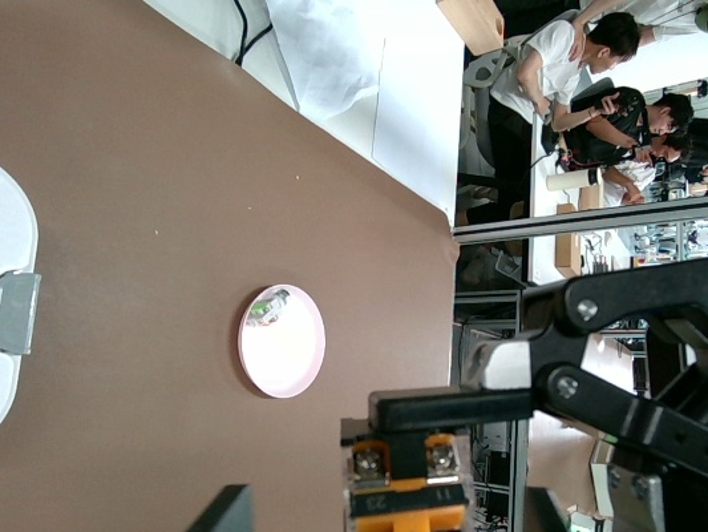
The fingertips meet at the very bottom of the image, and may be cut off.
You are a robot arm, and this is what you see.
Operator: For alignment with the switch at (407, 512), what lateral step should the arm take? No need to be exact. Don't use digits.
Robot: seven millimetres right
